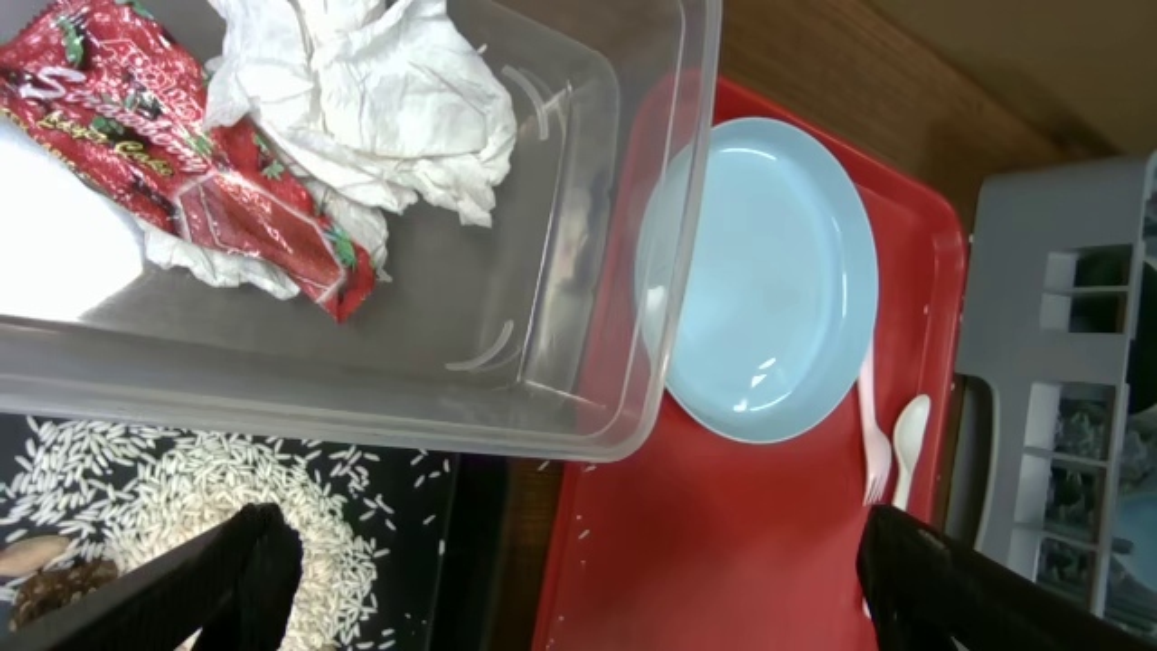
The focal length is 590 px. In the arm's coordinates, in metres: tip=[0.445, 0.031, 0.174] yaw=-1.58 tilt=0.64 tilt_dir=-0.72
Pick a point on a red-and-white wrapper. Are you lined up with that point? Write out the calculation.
Red-and-white wrapper: at (181, 163)
Spot straight below the gripper: (448, 445)
Error right in the picture ≈ -0.077 m
Error up in the picture ≈ 0.090 m
Picture right, in the arm's axes = (cos(yaw), sin(yaw)) = (cos(-1.58), sin(-1.58)) = (-0.009, -1.000)
Picture up, in the arm's axes = (-sin(yaw), cos(yaw)) = (1.000, -0.009)
Move = error right · picture right + error up · picture up = -0.077 · (-0.009, -1.000) + 0.090 · (1.000, -0.009) = (0.091, 0.076) m
New position = tip + move = (0.445, 0.031) + (0.091, 0.076) = (0.536, 0.107) m
Length of the move = √(0.091² + 0.076²) = 0.119 m
Lined up (within 0.02 m)? 0.119 ≥ 0.02, so no
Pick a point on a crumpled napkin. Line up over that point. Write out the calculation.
Crumpled napkin: at (389, 91)
Spot straight below the gripper: (448, 445)
Error right in the picture ≈ -0.009 m
Error up in the picture ≈ 0.126 m
Picture right, in the arm's axes = (cos(yaw), sin(yaw)) = (cos(-1.58), sin(-1.58)) = (-0.009, -1.000)
Picture up, in the arm's axes = (-sin(yaw), cos(yaw)) = (1.000, -0.009)
Move = error right · picture right + error up · picture up = -0.009 · (-0.009, -1.000) + 0.126 · (1.000, -0.009) = (0.126, 0.008) m
New position = tip + move = (0.445, 0.031) + (0.126, 0.008) = (0.571, 0.039) m
Length of the move = √(0.126² + 0.008²) = 0.126 m
Lined up already (within 0.02 m)? 0.126 ≥ 0.02, so no
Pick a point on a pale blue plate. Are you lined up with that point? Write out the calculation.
Pale blue plate: at (767, 270)
Spot straight below the gripper: (448, 445)
Error right in the picture ≈ 0.218 m
Error up in the picture ≈ 0.074 m
Picture right, in the arm's axes = (cos(yaw), sin(yaw)) = (cos(-1.58), sin(-1.58)) = (-0.009, -1.000)
Picture up, in the arm's axes = (-sin(yaw), cos(yaw)) = (1.000, -0.009)
Move = error right · picture right + error up · picture up = 0.218 · (-0.009, -1.000) + 0.074 · (1.000, -0.009) = (0.072, -0.219) m
New position = tip + move = (0.445, 0.031) + (0.072, -0.219) = (0.517, -0.188) m
Length of the move = √(0.072² + (-0.219)²) = 0.231 m
Lined up (within 0.02 m)? 0.231 ≥ 0.02, so no
